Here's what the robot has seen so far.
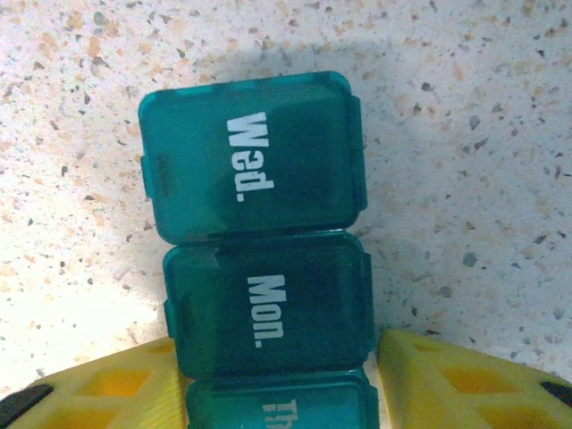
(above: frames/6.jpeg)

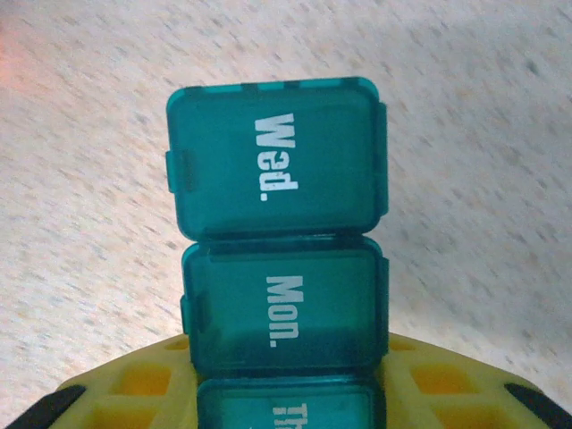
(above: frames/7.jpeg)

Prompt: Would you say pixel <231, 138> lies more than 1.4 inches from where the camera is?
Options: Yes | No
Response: Yes

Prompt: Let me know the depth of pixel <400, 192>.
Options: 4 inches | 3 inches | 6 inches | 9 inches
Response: 6 inches

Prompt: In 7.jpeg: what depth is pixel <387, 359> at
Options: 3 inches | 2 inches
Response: 3 inches

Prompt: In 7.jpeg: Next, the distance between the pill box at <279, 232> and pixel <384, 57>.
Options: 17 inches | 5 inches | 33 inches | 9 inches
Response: 5 inches

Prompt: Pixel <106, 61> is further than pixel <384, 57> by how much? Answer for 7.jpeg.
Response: 2 inches

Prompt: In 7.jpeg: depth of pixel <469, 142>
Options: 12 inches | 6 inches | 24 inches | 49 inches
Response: 6 inches

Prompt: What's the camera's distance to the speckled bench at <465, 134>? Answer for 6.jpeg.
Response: 3 inches

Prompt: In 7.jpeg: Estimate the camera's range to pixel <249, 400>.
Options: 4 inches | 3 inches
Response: 3 inches

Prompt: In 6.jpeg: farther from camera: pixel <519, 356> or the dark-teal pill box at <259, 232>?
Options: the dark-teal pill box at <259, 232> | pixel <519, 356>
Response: pixel <519, 356>

